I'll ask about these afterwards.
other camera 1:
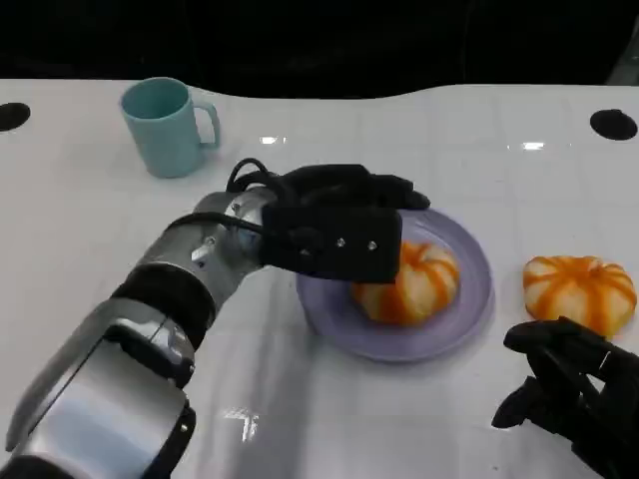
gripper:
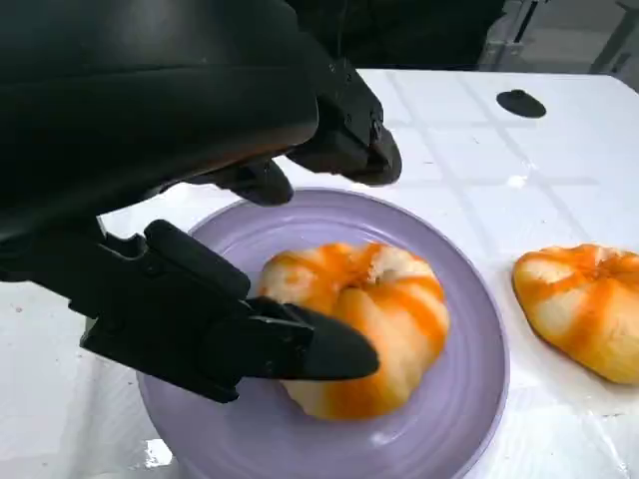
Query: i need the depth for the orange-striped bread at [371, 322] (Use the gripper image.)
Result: 17.8 centimeters
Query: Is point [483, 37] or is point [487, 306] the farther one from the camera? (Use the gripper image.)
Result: Point [483, 37]
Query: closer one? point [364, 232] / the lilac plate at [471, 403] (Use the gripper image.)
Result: The lilac plate at [471, 403]
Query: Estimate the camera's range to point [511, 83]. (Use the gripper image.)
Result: 49.1 centimeters
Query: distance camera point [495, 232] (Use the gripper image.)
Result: 31.1 centimeters
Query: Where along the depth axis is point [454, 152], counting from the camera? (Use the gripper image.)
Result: 38.0 centimeters
